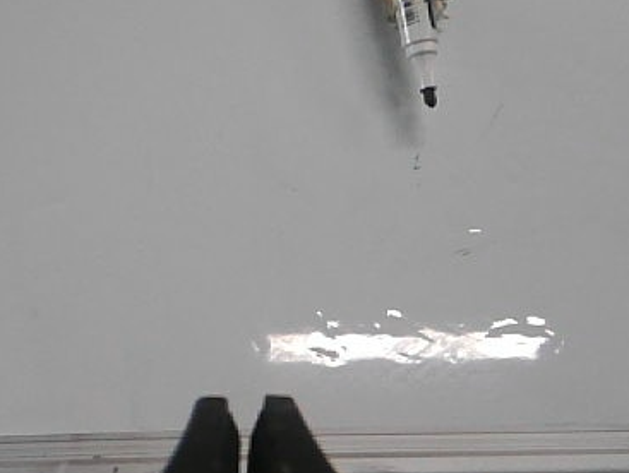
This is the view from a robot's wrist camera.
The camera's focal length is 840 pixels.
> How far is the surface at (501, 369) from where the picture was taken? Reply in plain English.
Looking through the camera, the surface at (501, 369) is about 0.339 meters away.
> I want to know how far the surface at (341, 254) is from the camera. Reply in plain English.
From where the picture was taken, the surface at (341, 254) is about 0.340 meters away.
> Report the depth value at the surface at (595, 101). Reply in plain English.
Looking through the camera, the surface at (595, 101) is about 0.366 meters away.
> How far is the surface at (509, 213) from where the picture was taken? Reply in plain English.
The depth of the surface at (509, 213) is 0.351 meters.
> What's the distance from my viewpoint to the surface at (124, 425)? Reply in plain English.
The depth at the surface at (124, 425) is 0.317 meters.
